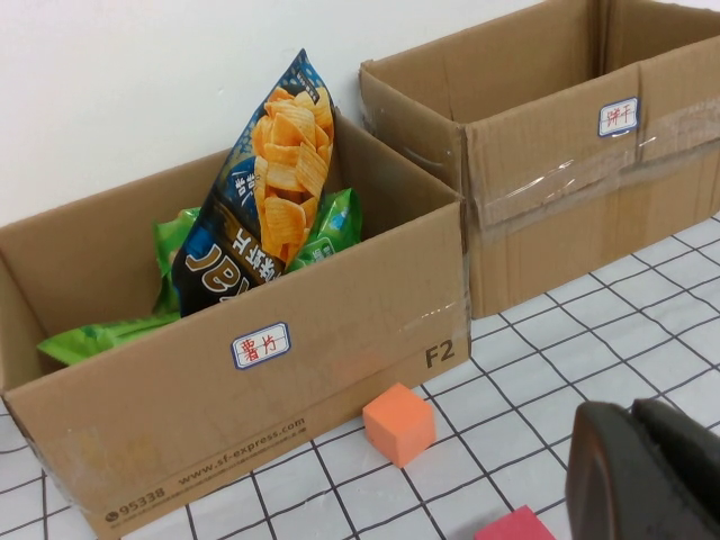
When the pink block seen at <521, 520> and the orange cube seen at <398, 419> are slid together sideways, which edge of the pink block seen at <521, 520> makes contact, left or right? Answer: left
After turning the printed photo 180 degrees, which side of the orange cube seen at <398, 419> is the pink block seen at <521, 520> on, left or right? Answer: left
